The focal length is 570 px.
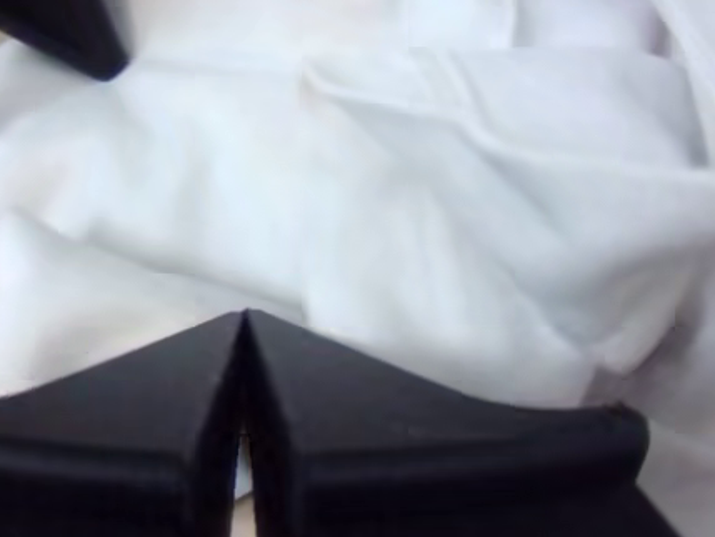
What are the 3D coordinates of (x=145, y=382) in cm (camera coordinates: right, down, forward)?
(-2.4, 1.4, 6.3)

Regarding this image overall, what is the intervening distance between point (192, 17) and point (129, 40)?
23mm

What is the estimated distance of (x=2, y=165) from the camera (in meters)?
0.148

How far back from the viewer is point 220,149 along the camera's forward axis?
0.149 metres

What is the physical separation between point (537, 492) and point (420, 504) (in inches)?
0.41

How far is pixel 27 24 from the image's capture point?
0.134m

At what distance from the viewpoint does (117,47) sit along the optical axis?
0.149 meters

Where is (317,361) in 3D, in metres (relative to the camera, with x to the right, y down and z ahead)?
(-0.005, 0.012, 0.076)

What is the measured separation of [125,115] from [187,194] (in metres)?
0.032

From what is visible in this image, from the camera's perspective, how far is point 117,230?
14.2 centimetres

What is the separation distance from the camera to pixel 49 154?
0.481 feet

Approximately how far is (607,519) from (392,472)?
2.0 centimetres

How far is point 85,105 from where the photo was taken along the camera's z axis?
0.151 meters

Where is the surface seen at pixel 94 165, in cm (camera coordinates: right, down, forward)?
(-7.2, -2.7, 14.5)

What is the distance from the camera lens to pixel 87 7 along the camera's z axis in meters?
0.139

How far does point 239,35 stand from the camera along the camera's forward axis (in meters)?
0.148

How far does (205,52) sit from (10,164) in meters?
0.069
